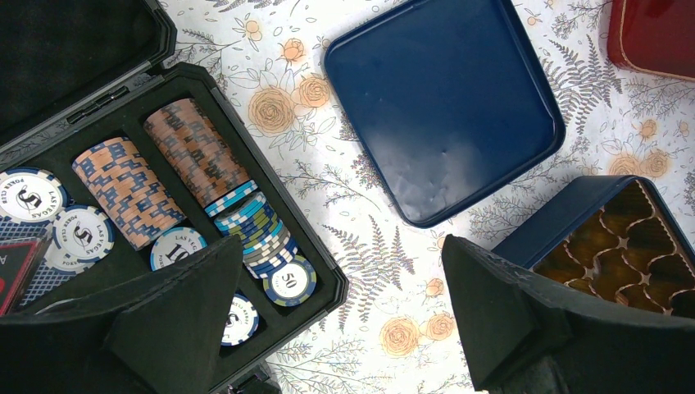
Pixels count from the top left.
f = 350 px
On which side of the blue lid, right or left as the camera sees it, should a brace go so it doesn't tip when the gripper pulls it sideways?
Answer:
Left
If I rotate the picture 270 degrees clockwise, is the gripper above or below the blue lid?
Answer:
Below
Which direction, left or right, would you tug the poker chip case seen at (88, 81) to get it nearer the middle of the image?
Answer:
Right
